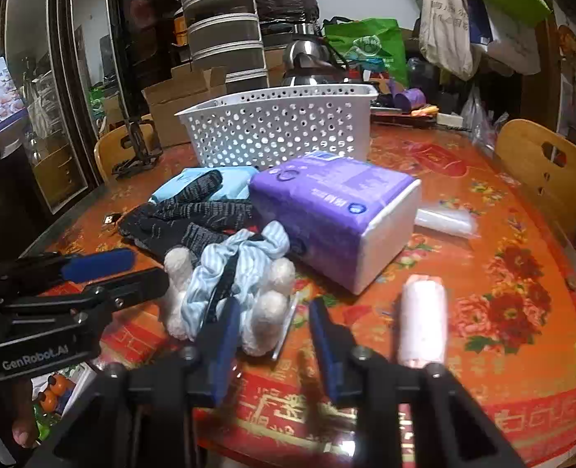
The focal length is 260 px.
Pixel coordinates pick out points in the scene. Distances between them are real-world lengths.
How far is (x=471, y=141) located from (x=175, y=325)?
703 millimetres

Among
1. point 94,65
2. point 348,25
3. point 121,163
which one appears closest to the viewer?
point 121,163

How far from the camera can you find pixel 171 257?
145 mm

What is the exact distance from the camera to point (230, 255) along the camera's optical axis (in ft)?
0.561

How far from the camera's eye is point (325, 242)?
6.82 inches

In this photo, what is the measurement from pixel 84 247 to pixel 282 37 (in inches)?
42.67

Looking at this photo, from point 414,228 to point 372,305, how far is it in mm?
111

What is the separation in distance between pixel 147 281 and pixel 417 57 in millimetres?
1430

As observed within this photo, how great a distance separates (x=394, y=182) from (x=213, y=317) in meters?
0.156

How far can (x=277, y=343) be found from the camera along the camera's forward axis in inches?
6.01

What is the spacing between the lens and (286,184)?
190 mm

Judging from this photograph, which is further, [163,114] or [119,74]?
[119,74]

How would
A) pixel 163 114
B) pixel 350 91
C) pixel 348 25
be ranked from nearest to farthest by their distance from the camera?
pixel 350 91 → pixel 163 114 → pixel 348 25

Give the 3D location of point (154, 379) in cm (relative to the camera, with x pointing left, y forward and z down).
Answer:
(4.1, 6.2, 4.6)

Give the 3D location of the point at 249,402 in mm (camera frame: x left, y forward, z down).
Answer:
(22, 130, 103)

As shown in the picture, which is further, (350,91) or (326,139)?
(350,91)

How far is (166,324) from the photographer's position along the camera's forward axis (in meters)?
0.150

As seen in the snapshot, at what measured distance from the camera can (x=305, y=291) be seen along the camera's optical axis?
0.647 feet

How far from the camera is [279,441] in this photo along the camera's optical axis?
0.109 m

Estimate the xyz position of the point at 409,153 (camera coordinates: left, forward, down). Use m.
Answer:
(-0.226, 0.416, -0.149)

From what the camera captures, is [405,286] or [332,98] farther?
[332,98]

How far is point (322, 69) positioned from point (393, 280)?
49.9 cm

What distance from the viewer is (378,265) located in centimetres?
18.0
